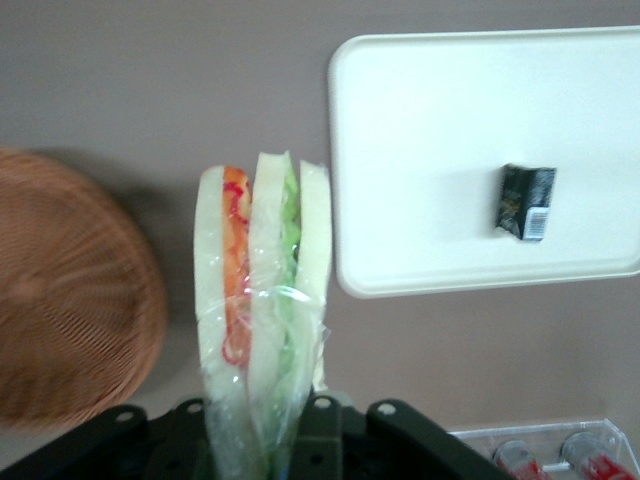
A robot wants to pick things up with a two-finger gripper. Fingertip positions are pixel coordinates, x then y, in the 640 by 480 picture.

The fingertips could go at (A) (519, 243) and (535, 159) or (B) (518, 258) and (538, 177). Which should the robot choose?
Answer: A

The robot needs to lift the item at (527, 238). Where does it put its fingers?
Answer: [[512, 242], [530, 159]]

